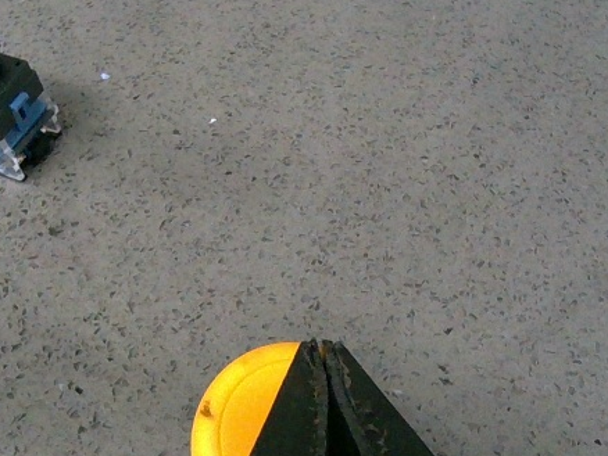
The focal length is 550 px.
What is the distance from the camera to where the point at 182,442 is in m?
0.168

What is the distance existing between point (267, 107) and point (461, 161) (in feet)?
0.284

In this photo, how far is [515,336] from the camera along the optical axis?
0.199 meters

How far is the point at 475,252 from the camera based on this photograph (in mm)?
216

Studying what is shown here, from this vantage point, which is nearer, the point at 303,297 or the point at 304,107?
the point at 303,297

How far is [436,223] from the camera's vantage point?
22.1 centimetres

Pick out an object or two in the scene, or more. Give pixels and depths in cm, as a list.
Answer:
- glowing yellow cap (235, 431): 9.8 cm

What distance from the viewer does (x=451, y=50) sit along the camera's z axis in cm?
27.6

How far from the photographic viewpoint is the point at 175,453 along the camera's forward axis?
0.166 meters

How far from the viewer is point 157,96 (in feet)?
0.799

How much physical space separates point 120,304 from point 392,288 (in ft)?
0.321

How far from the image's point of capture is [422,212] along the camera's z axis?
0.223 meters

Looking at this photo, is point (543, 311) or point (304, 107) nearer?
point (543, 311)

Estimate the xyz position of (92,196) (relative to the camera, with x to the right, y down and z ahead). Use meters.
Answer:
(-0.084, -0.013, 0.213)

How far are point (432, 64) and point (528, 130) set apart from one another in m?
0.054

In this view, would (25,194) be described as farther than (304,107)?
No

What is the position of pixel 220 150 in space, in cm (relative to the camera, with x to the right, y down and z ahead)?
(-3.5, -3.3, 23.0)

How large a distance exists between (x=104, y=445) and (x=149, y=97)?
5.83 inches
